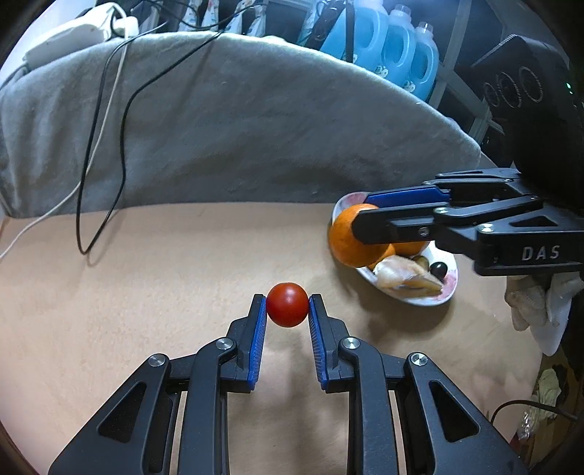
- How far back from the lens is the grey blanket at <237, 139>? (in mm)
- 207 mm
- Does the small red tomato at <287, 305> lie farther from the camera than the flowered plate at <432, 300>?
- no
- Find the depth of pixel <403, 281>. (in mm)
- 161 mm
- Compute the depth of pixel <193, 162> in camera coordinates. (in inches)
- 8.3 in
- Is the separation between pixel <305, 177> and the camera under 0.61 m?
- yes
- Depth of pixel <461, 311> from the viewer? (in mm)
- 216 mm
